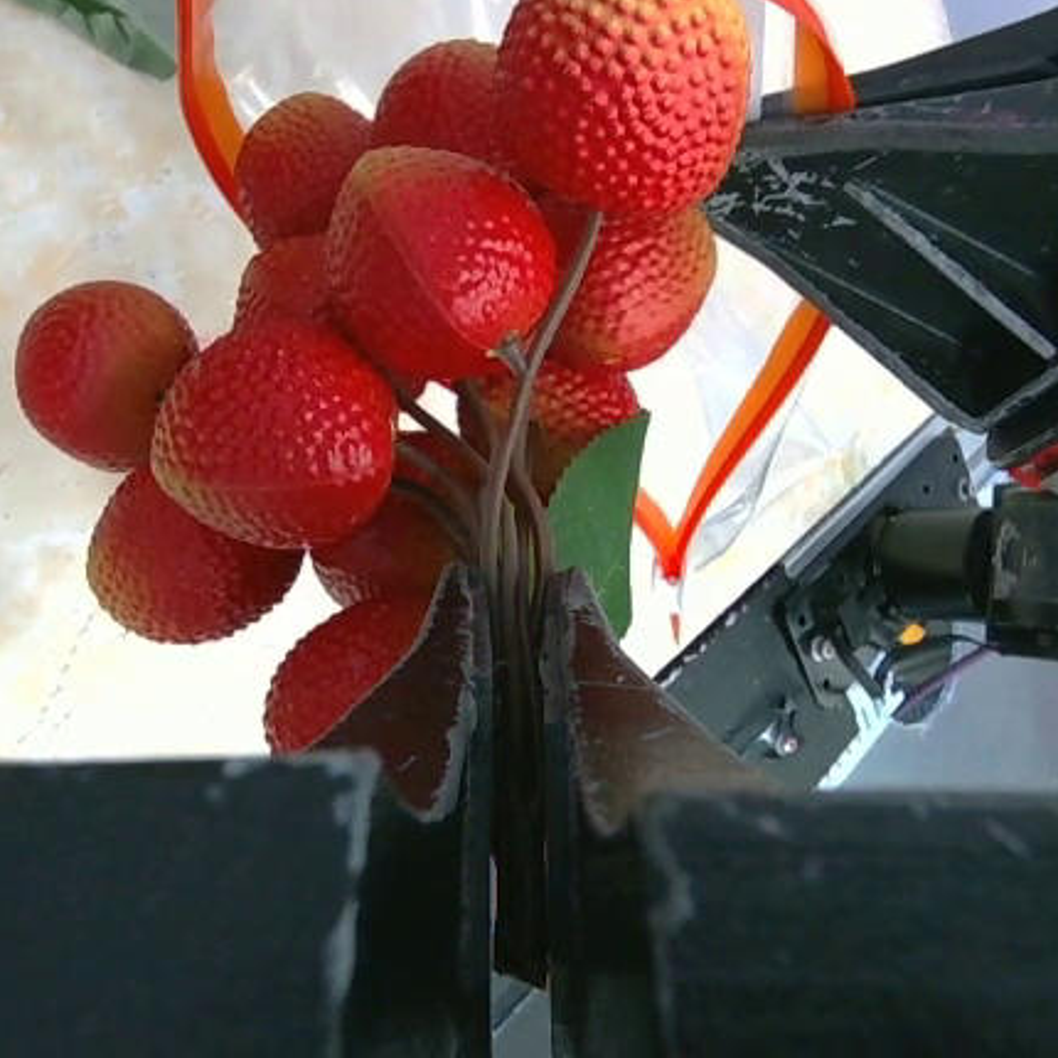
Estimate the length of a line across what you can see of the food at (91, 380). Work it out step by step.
Actual size ≈ 3.1 cm
Opposite edges: (60, 449), (135, 285)
Apparent size = √((135 - 60)² + (449 - 285)²) = 180 px
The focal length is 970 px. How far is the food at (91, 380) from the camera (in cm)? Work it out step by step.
Depth = focal length × actual size / apparent size = 970 × 3.1 / 180 = 16.7 cm
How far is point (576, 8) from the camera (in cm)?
12.9
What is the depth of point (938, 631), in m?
0.567
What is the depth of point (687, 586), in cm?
46.2
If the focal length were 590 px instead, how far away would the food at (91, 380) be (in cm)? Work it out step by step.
Depth = focal length × actual size / apparent size = 590 × 3.1 / 180 = 10.2 cm
